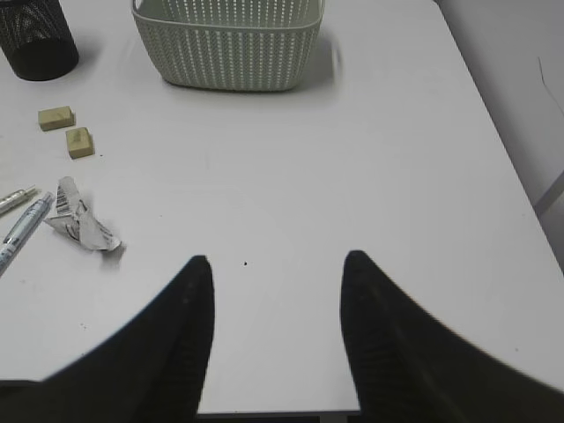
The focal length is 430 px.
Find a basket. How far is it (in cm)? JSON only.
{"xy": [230, 45], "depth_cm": 45.1}
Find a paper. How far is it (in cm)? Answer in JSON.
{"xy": [82, 221], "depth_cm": 37.7}
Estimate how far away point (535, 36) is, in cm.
53.7
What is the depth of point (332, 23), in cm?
60.9
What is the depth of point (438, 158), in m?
0.456
